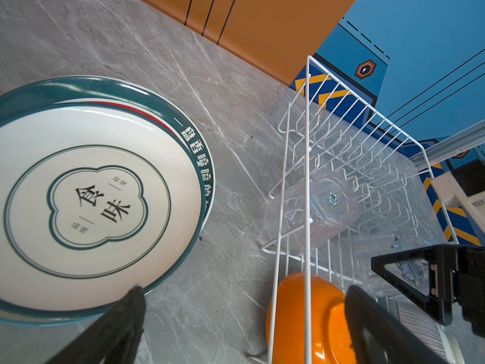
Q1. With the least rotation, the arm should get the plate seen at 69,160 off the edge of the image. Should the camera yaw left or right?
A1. right

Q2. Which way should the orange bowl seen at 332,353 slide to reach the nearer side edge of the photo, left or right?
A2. right

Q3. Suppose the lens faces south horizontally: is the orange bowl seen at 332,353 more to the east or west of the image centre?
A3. west

